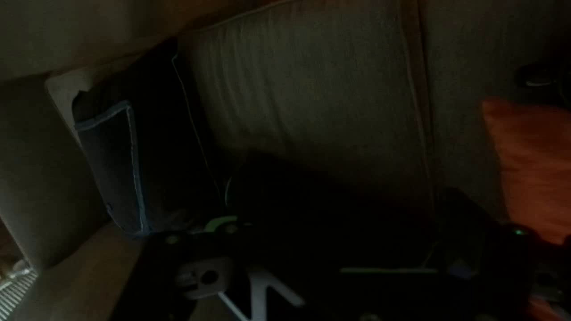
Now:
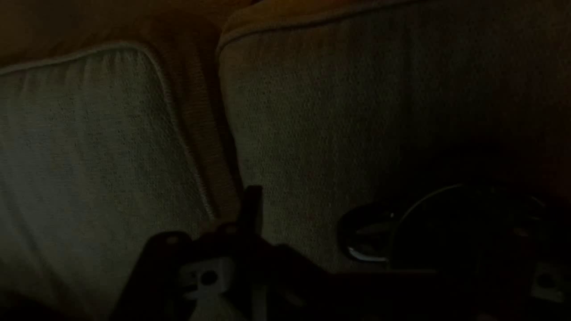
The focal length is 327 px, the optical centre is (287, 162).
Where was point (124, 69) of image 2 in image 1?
out of view
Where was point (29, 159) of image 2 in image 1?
[291, 57]
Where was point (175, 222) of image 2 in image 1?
[386, 87]
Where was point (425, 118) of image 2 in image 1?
out of view
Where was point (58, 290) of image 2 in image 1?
[288, 146]
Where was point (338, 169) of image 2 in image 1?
[505, 43]
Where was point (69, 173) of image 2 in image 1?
[319, 62]
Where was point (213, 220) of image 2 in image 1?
[412, 85]
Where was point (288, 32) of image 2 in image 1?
out of view
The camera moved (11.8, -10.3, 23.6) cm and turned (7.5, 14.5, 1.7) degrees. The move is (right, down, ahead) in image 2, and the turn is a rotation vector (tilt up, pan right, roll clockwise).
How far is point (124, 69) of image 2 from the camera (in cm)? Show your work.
Match in image 1: out of view, so can't triangulate
Depth: about 26.0 cm
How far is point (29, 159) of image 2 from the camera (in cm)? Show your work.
Match in image 1: (291, 57)
Lens distortion: small
Corrected for the turn = (291, 57) rotated by (-7.5, -14.5, -1.7) degrees = (205, 102)
Parallax in x = 205 - 29 = 176 px
Pixels from centre = 205 - 287 = -82 px
Depth = (focal length * move right - pixels from centre * move ahead) / parallax = (327 * 11.8 - (-82) * 23.6) / 176 = (3858.6 - (-1935.2)) / 176 = 5793.8 / 176 = 32.9 cm
